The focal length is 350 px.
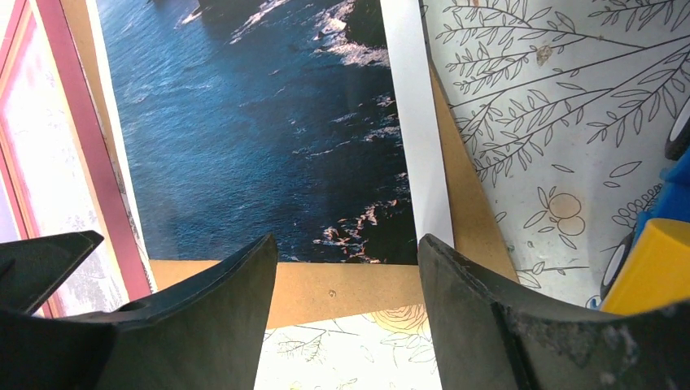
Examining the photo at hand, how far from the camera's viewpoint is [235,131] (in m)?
0.223

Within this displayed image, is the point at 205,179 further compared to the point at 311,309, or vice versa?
the point at 205,179

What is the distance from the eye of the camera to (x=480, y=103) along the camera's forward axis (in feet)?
0.461

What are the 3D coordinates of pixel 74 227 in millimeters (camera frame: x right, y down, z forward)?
(-344, 36, 437)

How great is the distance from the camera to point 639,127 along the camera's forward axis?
0.372 feet

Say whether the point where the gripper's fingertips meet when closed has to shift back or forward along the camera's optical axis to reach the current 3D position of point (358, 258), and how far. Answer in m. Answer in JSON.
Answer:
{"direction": "forward", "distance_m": 0.035}

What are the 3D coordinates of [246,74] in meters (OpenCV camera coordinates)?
(-0.061, -0.075, 0.209)

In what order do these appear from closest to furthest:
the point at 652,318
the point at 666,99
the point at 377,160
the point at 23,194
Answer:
the point at 652,318
the point at 666,99
the point at 377,160
the point at 23,194

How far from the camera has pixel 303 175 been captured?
0.197 metres

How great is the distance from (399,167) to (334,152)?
3.7cm

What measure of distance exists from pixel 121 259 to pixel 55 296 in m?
0.323

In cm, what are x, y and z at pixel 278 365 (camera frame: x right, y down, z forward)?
(-4.9, 11.6, 24.4)

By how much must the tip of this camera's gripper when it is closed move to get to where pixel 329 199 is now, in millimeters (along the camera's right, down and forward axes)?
(-9, -18, 40)

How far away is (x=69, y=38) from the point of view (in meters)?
0.339

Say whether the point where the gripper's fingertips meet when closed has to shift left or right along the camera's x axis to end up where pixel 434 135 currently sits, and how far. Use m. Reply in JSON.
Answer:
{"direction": "right", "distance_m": 0.038}

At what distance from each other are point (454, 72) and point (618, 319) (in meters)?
0.123

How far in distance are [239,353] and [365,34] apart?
0.141 m

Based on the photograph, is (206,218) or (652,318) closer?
(652,318)

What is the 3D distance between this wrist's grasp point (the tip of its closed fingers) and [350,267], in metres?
0.045

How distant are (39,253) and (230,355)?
0.188 metres

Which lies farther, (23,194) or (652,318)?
(23,194)

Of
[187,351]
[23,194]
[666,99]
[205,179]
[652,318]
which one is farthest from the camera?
[23,194]

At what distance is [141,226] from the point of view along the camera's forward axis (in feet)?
1.037

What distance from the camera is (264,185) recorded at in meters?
0.217

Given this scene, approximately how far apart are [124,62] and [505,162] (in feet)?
0.998

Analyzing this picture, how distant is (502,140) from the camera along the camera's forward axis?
0.452 feet

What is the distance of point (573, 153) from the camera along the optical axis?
0.125 m
